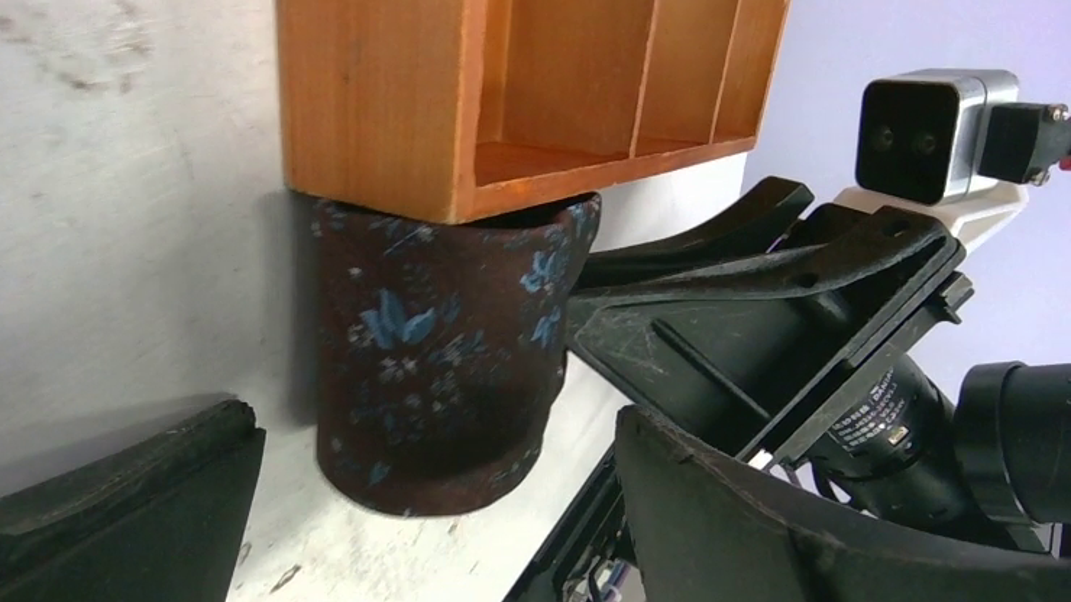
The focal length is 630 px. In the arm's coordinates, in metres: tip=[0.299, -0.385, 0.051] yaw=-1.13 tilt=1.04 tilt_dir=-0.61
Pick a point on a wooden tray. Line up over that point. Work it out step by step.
Wooden tray: pixel (472, 74)
Going straight down, the gripper lands at: (432, 414)
Error right in the picture ≈ -0.001 m
Error up in the picture ≈ 0.075 m
Picture right, in the arm's axes = (cos(yaw), sin(yaw)) = (cos(-1.13), sin(-1.13)) = (0.427, -0.904)
Picture up, in the arm's axes = (-sin(yaw), cos(yaw)) = (0.904, 0.427)
Move = error right * picture right + error up * picture up = -0.001 * (0.427, -0.904) + 0.075 * (0.904, 0.427) = (0.067, 0.033) m
New position = tip + move = (0.299, -0.385) + (0.067, 0.033) = (0.366, -0.352) m
Length of the move = sqrt(0.067^2 + 0.033^2) = 0.075 m
Lined up before the move (within 0.02 m)? 0.075 >= 0.02, so no
